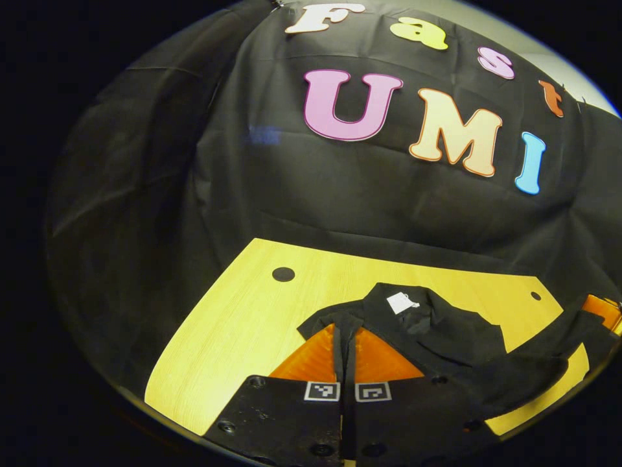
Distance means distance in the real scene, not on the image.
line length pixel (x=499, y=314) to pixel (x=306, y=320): 48.5 centimetres
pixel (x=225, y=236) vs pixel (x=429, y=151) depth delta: 27.7 centimetres
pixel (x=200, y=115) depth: 53.5 centimetres
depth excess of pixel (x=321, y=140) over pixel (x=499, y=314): 27.6 centimetres
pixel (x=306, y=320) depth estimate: 33.2 centimetres
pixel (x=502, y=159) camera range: 43.6 centimetres
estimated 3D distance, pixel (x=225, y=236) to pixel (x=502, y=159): 111.4 centimetres
